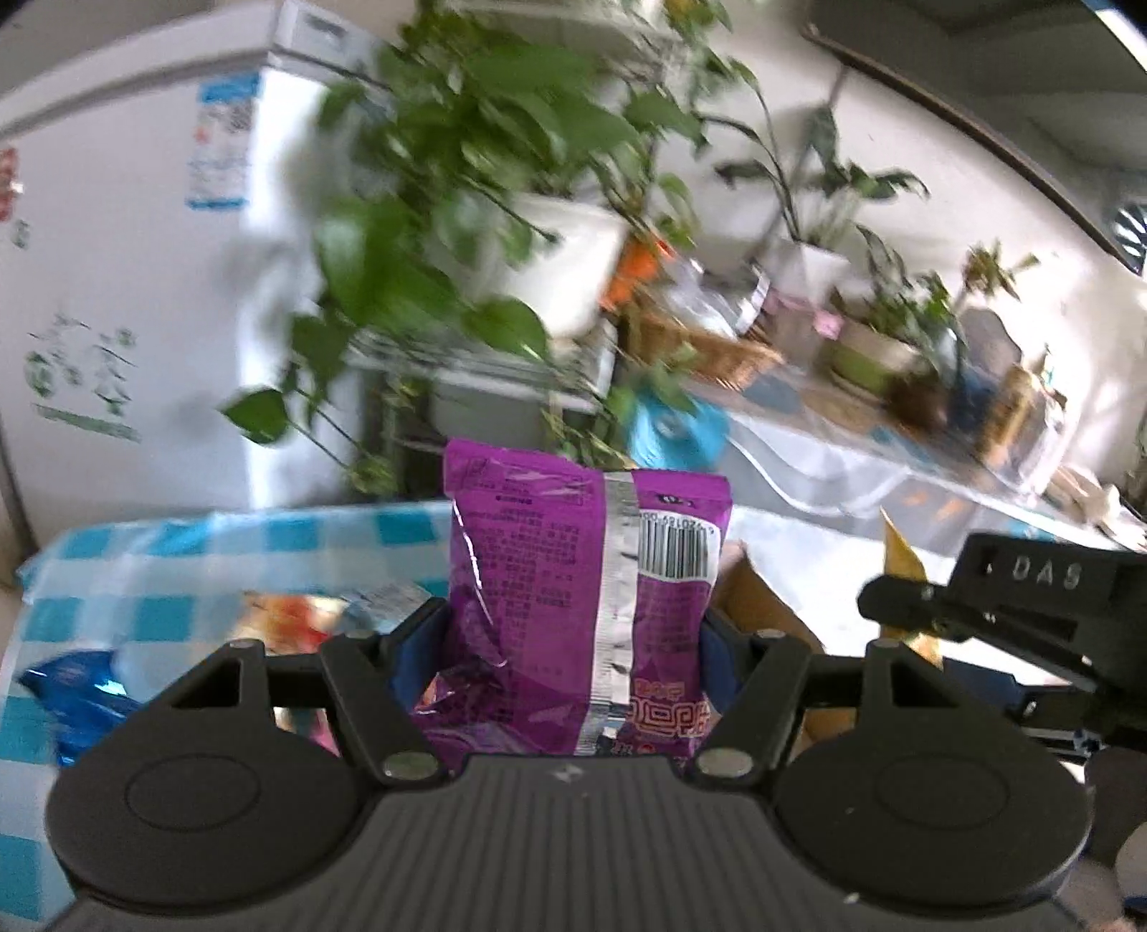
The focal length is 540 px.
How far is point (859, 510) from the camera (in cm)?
56.0
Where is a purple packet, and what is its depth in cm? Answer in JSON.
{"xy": [583, 577], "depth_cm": 12.8}
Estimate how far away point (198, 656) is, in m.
0.297
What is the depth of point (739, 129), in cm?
59.2
